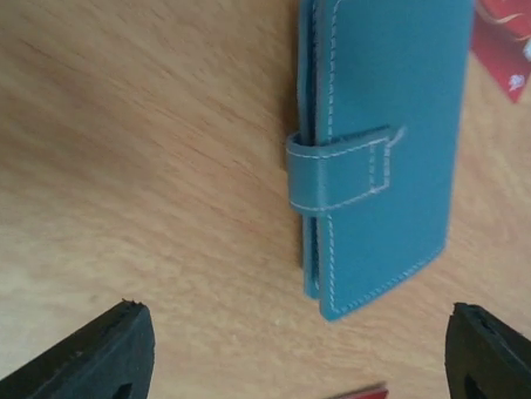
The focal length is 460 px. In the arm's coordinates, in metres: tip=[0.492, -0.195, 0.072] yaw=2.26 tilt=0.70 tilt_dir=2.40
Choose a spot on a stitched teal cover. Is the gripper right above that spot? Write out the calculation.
Stitched teal cover: pixel (382, 46)
Where the gripper would land: (181, 228)
Gap right in the picture ≈ 0.054 m
Gap up in the picture ≈ 0.051 m
Picture right, in the arm's axes = (cos(yaw), sin(yaw)) = (cos(2.26), sin(2.26)) = (-0.636, 0.772)
Picture up, in the arm's axes = (-sin(yaw), cos(yaw)) = (-0.772, -0.636)
Move = gap right × picture right + gap up × picture up = 0.054 × (-0.636, 0.772) + 0.051 × (-0.772, -0.636) = (-0.074, 0.009) m
Goal = tip + move = (0.492, -0.195) + (-0.074, 0.009) = (0.418, -0.186) m
Distance to move = √((-0.074)² + 0.009²) = 0.075 m
Lined up (within 0.02 m)? 0.075 ≥ 0.02, so no
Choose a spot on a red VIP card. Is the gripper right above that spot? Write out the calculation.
Red VIP card: pixel (517, 9)
Where the gripper would land: (181, 228)
Gap right in the picture ≈ 0.165 m
Gap up in the picture ≈ 0.059 m
Picture right, in the arm's axes = (cos(yaw), sin(yaw)) = (cos(2.26), sin(2.26)) = (-0.636, 0.772)
Picture up, in the arm's axes = (-sin(yaw), cos(yaw)) = (-0.772, -0.636)
Move = gap right × picture right + gap up × picture up = 0.165 × (-0.636, 0.772) + 0.059 × (-0.772, -0.636) = (-0.150, 0.090) m
Goal = tip + move = (0.492, -0.195) + (-0.150, 0.090) = (0.342, -0.105) m
Distance to move = √((-0.150)² + 0.090²) = 0.175 m
Lined up (within 0.02 m)? 0.175 ≥ 0.02, so no
